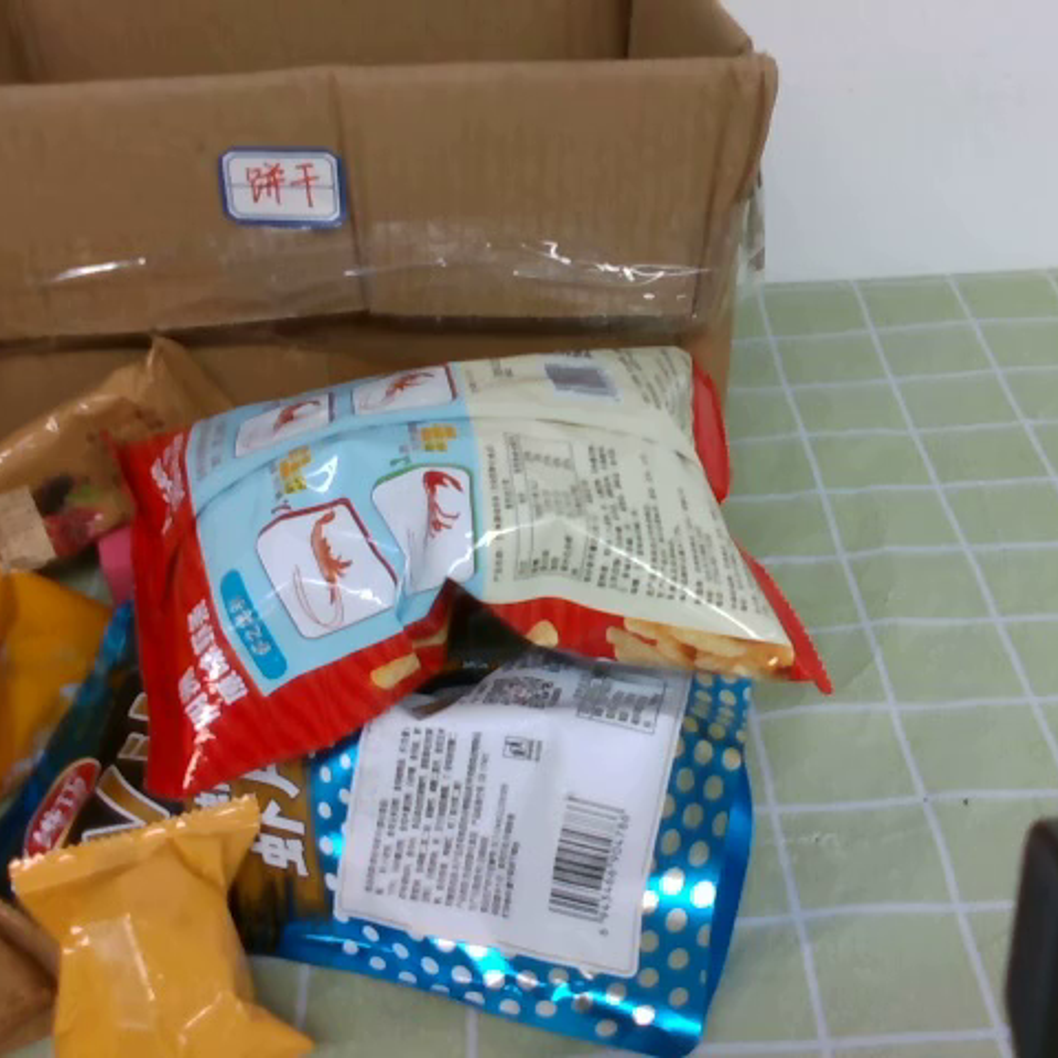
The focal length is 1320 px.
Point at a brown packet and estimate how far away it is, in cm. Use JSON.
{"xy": [42, 494], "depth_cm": 45.7}
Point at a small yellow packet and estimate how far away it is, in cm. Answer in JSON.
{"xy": [155, 975], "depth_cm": 36.0}
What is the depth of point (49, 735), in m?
0.43
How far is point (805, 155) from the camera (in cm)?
64.7
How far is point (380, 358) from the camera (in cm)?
47.5
